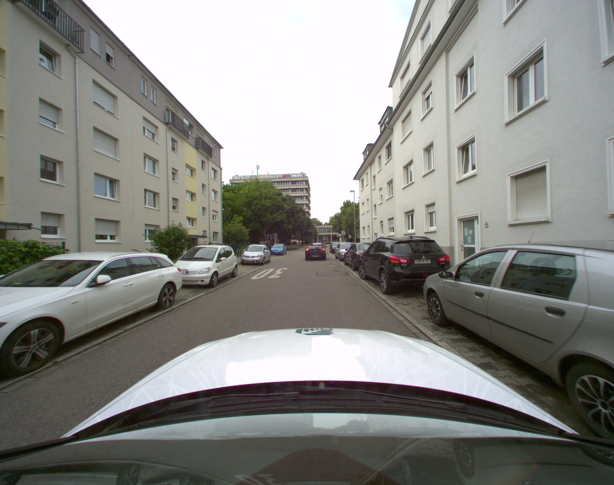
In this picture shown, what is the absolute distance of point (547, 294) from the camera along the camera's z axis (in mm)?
2165

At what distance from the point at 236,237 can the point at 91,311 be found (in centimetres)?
2586

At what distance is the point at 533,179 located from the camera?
21.4 ft

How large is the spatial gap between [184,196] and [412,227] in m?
21.4

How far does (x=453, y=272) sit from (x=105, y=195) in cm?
1929

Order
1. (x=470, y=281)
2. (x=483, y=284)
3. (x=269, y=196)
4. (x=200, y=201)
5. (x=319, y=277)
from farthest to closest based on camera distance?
(x=269, y=196)
(x=200, y=201)
(x=319, y=277)
(x=470, y=281)
(x=483, y=284)

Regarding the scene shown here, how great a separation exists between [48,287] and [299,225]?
163 feet

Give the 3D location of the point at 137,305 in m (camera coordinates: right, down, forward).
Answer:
(-3.70, 1.34, 4.88)

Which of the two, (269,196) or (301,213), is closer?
(269,196)

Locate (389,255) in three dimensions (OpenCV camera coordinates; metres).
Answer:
(2.14, 0.40, 6.29)

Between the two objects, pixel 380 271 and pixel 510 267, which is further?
pixel 380 271

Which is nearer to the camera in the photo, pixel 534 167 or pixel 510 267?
pixel 510 267

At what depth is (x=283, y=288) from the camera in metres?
7.84

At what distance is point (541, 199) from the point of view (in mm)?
6321

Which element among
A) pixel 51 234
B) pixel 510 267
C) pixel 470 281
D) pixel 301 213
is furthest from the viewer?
pixel 301 213

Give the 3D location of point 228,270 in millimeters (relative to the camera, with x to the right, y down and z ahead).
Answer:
(-3774, 1331, 10532)

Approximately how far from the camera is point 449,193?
34.1 ft

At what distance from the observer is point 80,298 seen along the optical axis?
12.0ft

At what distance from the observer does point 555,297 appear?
6.65 ft

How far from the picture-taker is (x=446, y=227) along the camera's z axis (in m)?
10.6

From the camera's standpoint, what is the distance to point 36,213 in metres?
10.8

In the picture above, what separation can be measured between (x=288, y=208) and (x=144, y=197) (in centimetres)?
3073

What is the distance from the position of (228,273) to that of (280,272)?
8.54ft
